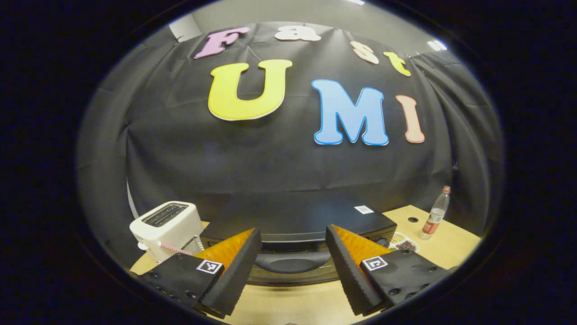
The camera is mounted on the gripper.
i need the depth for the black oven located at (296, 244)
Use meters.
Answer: Around 0.185 m
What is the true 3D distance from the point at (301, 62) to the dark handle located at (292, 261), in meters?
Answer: Around 0.755 m
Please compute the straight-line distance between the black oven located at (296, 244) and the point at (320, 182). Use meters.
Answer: Around 0.377 m
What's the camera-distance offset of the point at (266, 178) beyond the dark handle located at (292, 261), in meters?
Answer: Around 0.366 m
